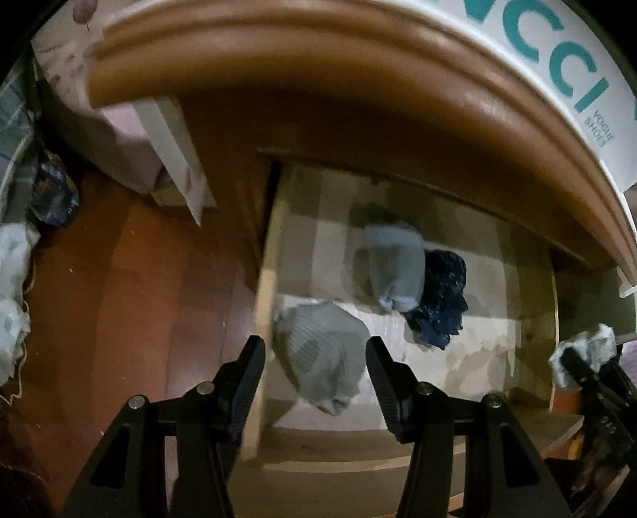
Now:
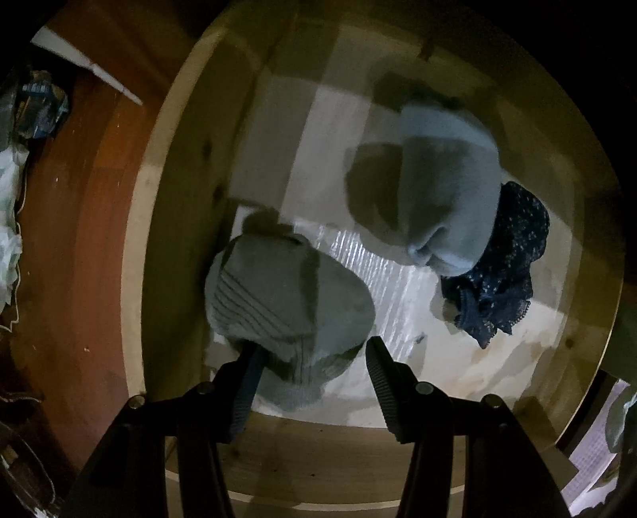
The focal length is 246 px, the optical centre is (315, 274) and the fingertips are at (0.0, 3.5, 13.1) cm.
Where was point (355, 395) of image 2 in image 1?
[373, 402]
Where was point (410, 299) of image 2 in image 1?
[390, 335]
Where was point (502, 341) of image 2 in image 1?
[464, 347]
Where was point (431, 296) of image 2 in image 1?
[403, 330]
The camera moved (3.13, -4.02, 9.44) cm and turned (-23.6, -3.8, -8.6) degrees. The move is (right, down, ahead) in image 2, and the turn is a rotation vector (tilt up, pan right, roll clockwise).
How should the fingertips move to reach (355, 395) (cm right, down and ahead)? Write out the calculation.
Same point in image 1: (373, 402)
Lens distortion: too large to triangulate
Depth ≈ 14.7 cm
Right of the camera ≈ 2.7 cm
Down from the camera ≈ 8.0 cm
From the fingertips = (right, down, depth) - fingertips = (2.7, 8.0, 14.7) - (0.0, 3.5, 13.1) = (2.7, 4.5, 1.6) cm
Between the fingers? no
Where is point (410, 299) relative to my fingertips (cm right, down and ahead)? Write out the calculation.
Same point in image 1: (390, 335)
Lens distortion: too large to triangulate
Depth ≈ 13.7 cm
Right of the camera ≈ 5.6 cm
Down from the camera ≈ 1.5 cm
From the fingertips = (right, down, depth) - fingertips = (5.6, 1.5, 13.7) - (0.0, 3.5, 13.1) = (5.6, -2.0, 0.6) cm
Between the fingers? no
